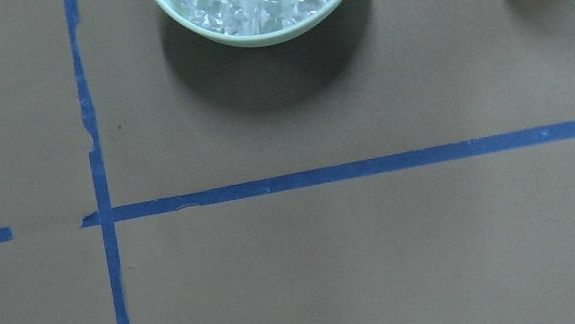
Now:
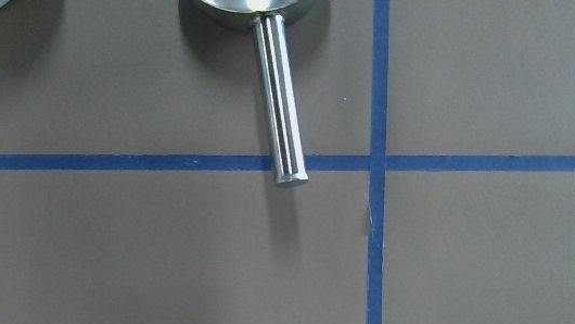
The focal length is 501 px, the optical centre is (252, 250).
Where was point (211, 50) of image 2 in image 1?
[541, 12]
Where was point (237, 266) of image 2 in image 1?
out of view
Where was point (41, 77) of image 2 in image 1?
[359, 80]
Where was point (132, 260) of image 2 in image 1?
[487, 251]
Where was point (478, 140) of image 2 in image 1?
out of view
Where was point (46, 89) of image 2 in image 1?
[366, 91]
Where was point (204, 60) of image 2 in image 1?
[535, 24]
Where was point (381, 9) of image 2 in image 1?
out of view
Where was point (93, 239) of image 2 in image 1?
[440, 237]
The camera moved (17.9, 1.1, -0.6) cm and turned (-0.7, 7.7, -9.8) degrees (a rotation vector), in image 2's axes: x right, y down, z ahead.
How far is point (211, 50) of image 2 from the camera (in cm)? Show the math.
Same point in image 1: (541, 12)
Lens distortion: small
Corrected for the turn = (541, 12) rotated by (0.7, -7.7, 9.8) degrees = (492, 65)
Parallax in x = 492 − 211 = 281 px
Pixels from centre = 492 − 252 = 240 px
Depth = (focal length × move right − pixels from centre × move ahead) / parallax = (501 × 17.9 − 240 × (-0.6)) / 281 = (8967.9 − (-144)) / 281 = 9111.9 / 281 = 32.4 cm
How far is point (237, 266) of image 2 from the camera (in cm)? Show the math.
Same point in image 1: out of view, so can't triangulate
Depth ≈ 32.9 cm
